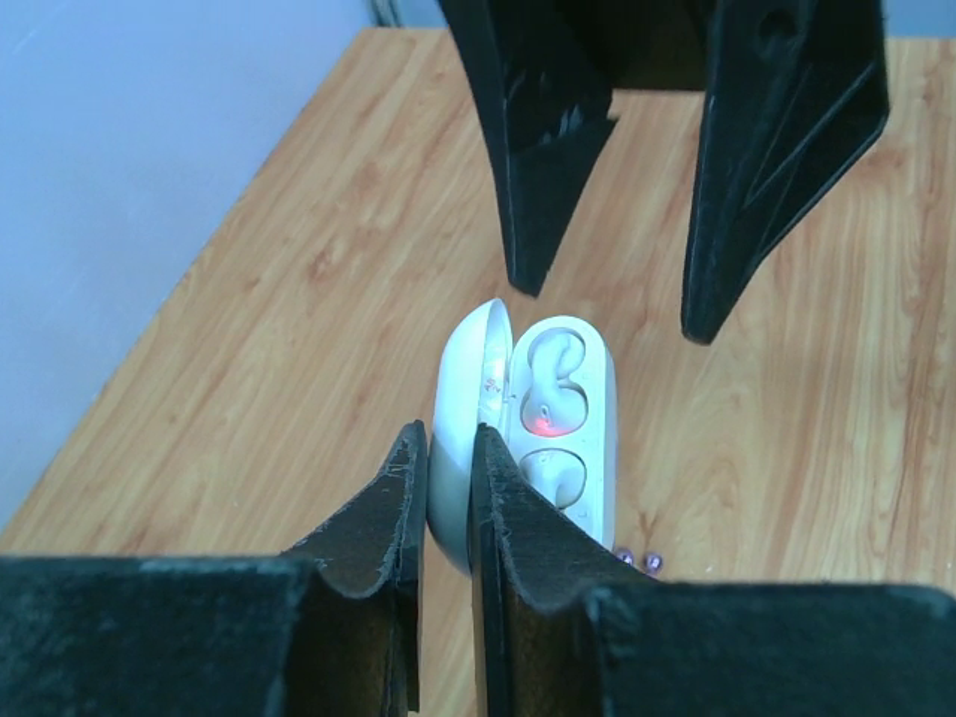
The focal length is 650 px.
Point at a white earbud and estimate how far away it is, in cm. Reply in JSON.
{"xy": [556, 407], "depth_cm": 15.0}
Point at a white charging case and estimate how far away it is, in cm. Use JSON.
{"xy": [486, 369], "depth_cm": 14.4}
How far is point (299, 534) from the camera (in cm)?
47.8
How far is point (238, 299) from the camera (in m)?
0.621
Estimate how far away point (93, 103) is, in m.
0.541
